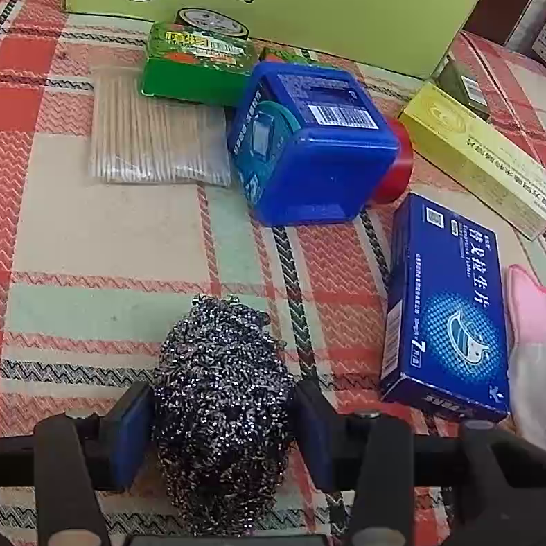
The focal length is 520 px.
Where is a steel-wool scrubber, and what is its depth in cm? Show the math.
Location: (221, 409)
Edges: (154, 415), (289, 415)
Size in pixels = 289 - 154 = 135 px
Real size ≈ 3.5 cm
Depth = focal length · real size / size in pixels = 520 · 3.5 / 135 = 13.5 cm
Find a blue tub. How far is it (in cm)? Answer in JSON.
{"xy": [315, 145], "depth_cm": 19.2}
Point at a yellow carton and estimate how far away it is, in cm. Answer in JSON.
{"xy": [474, 155], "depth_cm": 28.9}
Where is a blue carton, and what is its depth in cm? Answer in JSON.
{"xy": [446, 310], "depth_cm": 20.4}
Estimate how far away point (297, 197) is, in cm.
21.5
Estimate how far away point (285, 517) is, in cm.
15.4
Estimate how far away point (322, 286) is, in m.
0.22
